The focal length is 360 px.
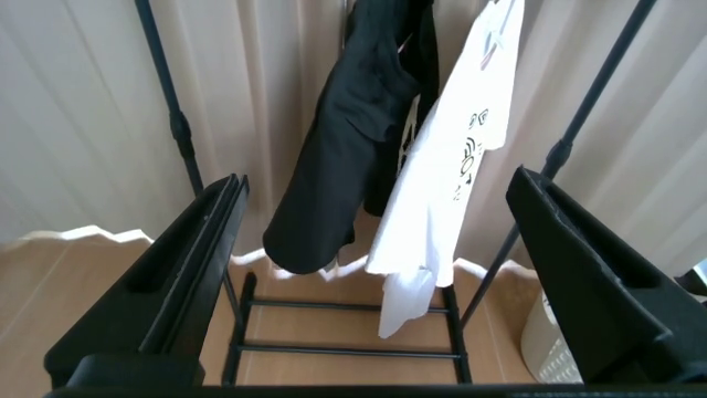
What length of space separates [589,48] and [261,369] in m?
1.22

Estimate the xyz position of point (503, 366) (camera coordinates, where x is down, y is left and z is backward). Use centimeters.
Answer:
(56.1, -51.6, -120.1)

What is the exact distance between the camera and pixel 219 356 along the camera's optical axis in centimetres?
120.0

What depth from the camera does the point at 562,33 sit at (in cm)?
63.4

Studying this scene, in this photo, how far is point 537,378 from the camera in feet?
3.78

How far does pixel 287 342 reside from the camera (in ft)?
4.01

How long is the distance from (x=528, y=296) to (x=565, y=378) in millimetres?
390

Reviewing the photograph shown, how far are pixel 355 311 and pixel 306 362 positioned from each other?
247 mm

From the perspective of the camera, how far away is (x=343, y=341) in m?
1.24

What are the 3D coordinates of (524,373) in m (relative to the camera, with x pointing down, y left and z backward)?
(0.579, -0.582, -1.189)

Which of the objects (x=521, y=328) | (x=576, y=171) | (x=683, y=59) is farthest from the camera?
(x=521, y=328)

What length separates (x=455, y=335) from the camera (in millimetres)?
1255

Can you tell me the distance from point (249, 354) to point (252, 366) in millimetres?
41

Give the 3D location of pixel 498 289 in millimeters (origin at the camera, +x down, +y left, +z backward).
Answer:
(354, -591, -1423)

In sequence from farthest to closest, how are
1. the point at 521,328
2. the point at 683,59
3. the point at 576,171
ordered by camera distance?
the point at 521,328
the point at 576,171
the point at 683,59

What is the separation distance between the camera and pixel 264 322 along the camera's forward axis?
4.175 ft

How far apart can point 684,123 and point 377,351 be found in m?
1.03

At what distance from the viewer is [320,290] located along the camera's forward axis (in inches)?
54.33

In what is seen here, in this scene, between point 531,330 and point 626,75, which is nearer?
point 626,75

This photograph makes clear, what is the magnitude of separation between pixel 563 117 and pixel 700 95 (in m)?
0.26

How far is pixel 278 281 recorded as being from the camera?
4.590 ft

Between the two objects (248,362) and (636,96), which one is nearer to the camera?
(636,96)

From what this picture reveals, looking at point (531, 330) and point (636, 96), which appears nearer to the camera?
point (636, 96)
